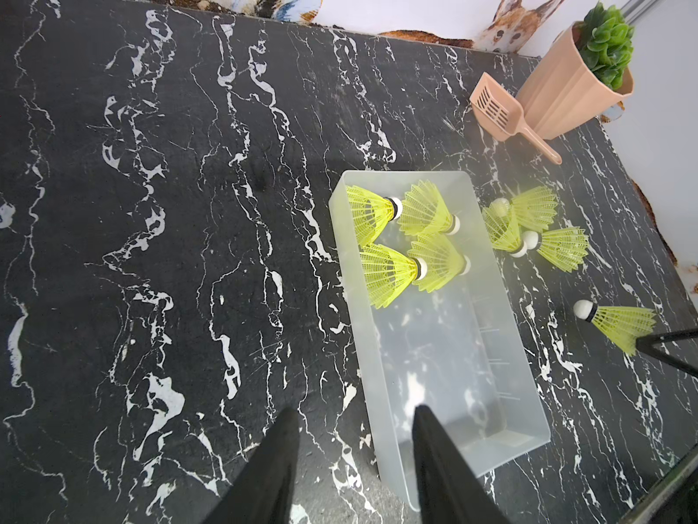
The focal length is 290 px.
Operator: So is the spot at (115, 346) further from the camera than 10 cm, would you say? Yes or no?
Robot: yes
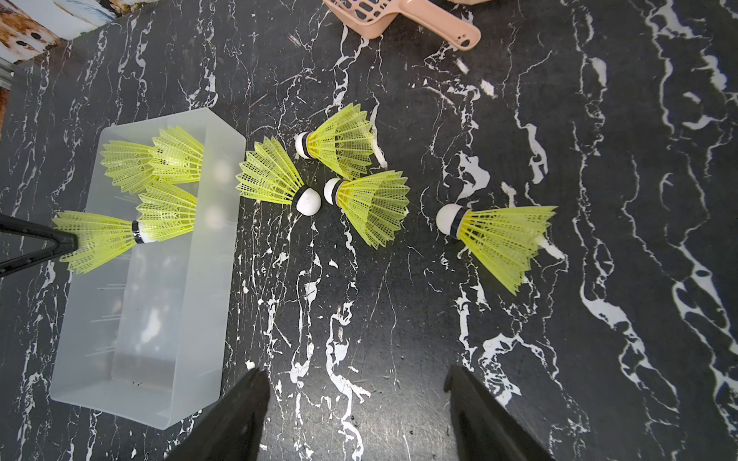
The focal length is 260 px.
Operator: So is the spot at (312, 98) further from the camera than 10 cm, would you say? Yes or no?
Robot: yes
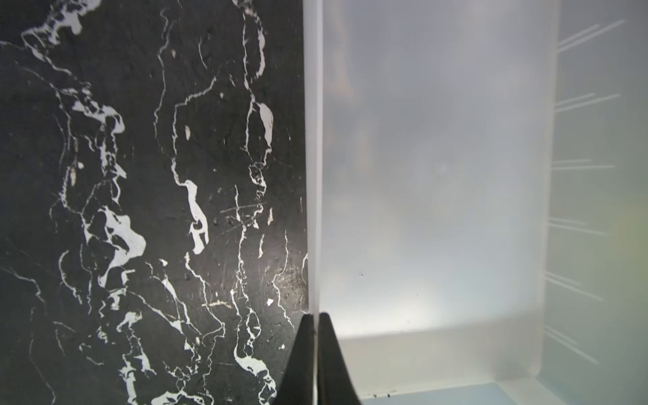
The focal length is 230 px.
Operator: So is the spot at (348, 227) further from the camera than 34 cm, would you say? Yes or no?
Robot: no
